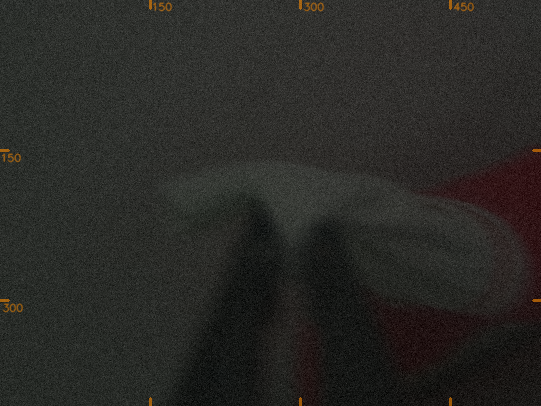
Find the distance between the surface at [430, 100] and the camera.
Close to 0.281 meters.

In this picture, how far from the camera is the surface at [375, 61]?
0.256 meters from the camera.

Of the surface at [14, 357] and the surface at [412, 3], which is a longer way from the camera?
I think the surface at [14, 357].

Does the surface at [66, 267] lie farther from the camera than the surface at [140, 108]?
Yep.

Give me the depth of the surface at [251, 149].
0.272 meters from the camera.

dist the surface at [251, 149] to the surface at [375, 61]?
approx 0.103 meters

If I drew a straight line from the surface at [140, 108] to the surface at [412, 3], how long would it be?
I get 0.184 meters.

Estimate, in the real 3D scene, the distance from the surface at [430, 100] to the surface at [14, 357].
Just about 0.379 meters.

